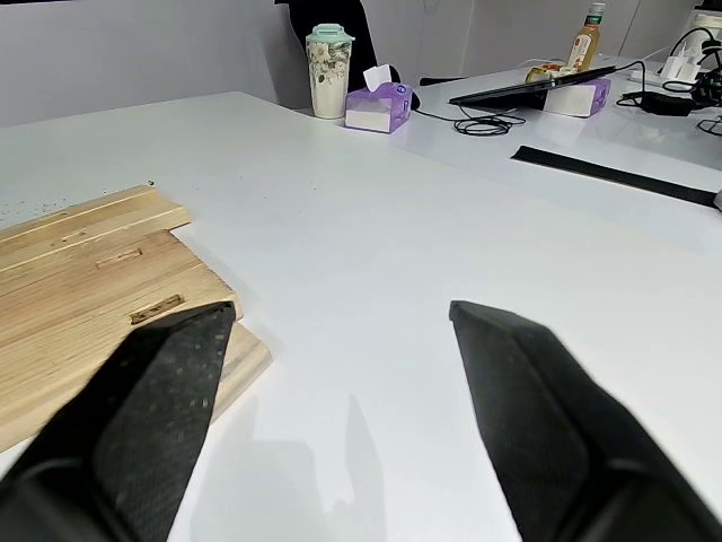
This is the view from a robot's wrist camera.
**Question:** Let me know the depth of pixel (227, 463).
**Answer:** Close to 18.6 centimetres.

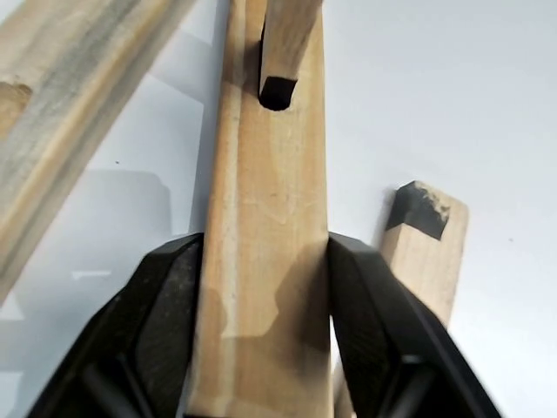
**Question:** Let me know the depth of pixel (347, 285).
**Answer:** Close to 7.5 centimetres.

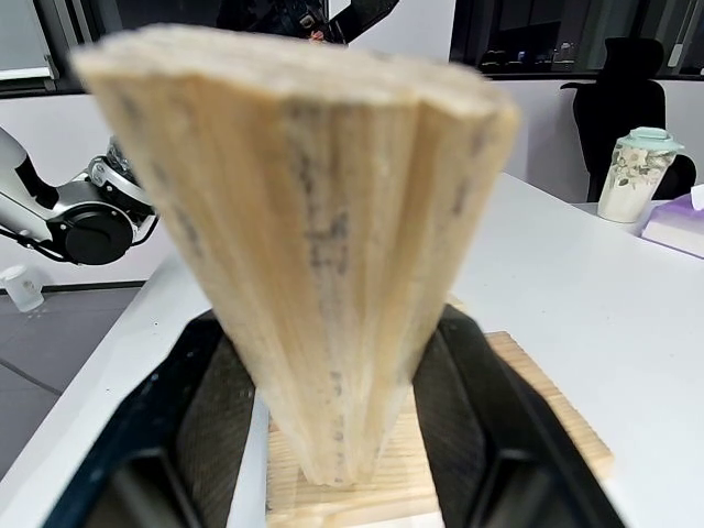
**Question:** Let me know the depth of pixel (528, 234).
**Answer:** Close to 58.4 centimetres.

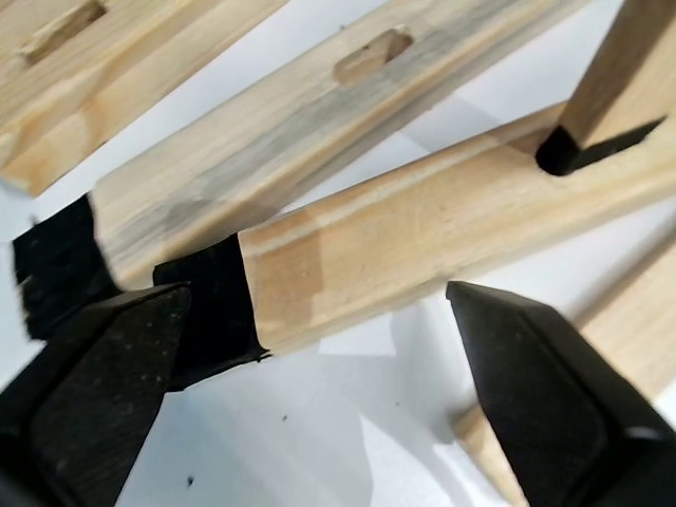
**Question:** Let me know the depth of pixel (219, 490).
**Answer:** Close to 10.1 centimetres.

